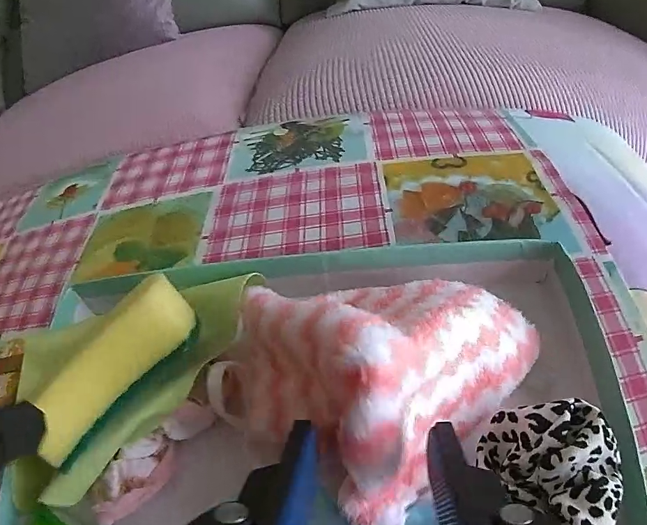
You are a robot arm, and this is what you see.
1. Could you work out the distance between the teal tray located at (597,340) and the spot at pixel (625,276)?
Options: 29.1 cm | 15.3 cm | 8.0 cm
8.0 cm
2. Which is the more faraway one, the teal tray located at (597,340) or the spot at pixel (625,276)?
Options: the teal tray located at (597,340) | the spot at pixel (625,276)
the spot at pixel (625,276)
3. Could you check if the spot at pixel (267,454) is closer to the camera than 8 cm?
Options: No | Yes
No
4. From this vantage point, how far off is the spot at pixel (54,501)?
Options: 14.3 cm | 7.2 cm
14.3 cm
5. How far off is the spot at pixel (56,356) from whoever took this picture?
Options: 20.6 cm | 11.2 cm | 6.1 cm
20.6 cm
6. In this picture, how far from the camera is the spot at pixel (521,226)?
Options: 24.9 cm | 39.2 cm
24.9 cm
